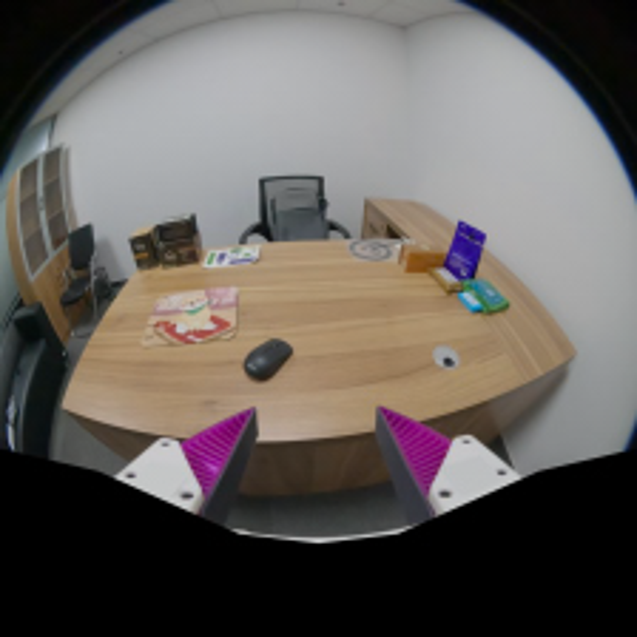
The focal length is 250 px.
Input: Along the viewing direction, how far away is point (160, 154)?
A: 112 inches
B: 12 inches
C: 25 inches
D: 53 inches
Output: D
Input: Point (237, 240) or the purple box located at (467, 251): which one is nearer the camera?
A: point (237, 240)
B: the purple box located at (467, 251)
Output: B
Input: The dark grey mouse located at (268, 359) and the black office chair located at (294, 209): how much farther off is the second one?
A: 37 inches
B: 22 inches
Output: A
Input: Which is nearest the camera out of the light wooden table located at (342, 393) and the wooden box located at (425, 260)?
A: the wooden box
B: the light wooden table
Output: B
Input: What's the extra depth of point (166, 137) beyond point (453, 399)?
A: 33 inches
B: 17 inches
Output: A
